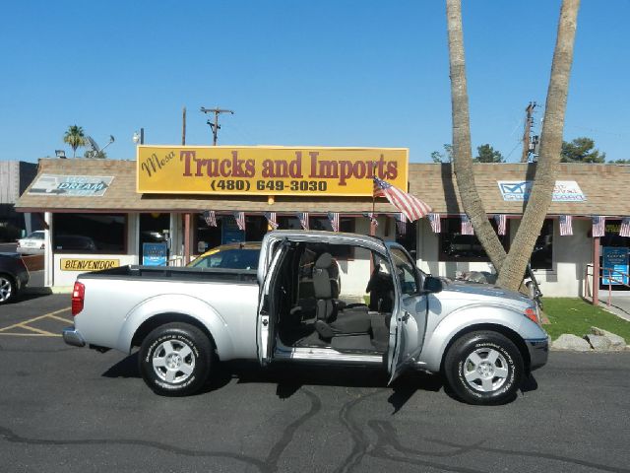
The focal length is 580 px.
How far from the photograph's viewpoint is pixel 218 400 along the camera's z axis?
6164 mm

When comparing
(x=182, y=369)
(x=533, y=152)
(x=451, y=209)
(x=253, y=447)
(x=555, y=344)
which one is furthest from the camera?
(x=533, y=152)

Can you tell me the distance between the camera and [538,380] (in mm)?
7230

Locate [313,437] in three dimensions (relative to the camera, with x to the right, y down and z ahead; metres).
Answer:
(-0.01, 1.79, 5.15)

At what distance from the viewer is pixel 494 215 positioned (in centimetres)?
1475

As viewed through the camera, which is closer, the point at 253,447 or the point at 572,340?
the point at 253,447

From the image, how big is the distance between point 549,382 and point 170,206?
11.2m

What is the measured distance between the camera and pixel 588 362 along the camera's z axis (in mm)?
8438

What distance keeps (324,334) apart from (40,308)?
8.96 meters

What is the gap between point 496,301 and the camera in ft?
20.6

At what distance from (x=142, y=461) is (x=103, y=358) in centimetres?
387

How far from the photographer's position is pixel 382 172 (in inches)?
614

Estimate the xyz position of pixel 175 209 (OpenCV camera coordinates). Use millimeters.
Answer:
(-3729, -725, 15414)

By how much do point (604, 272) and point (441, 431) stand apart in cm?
1237

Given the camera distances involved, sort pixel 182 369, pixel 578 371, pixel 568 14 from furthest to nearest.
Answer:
1. pixel 568 14
2. pixel 578 371
3. pixel 182 369

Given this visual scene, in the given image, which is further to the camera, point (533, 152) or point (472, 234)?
point (533, 152)

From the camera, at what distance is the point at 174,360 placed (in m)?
6.22

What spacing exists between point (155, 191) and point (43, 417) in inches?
429

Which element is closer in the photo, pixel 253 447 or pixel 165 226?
pixel 253 447

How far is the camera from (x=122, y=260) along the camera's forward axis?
16.5m

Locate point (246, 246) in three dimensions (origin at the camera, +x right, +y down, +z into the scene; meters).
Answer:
(-1.33, 0.20, 11.23)

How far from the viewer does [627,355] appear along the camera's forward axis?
9039mm

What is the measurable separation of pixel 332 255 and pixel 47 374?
3.89 metres
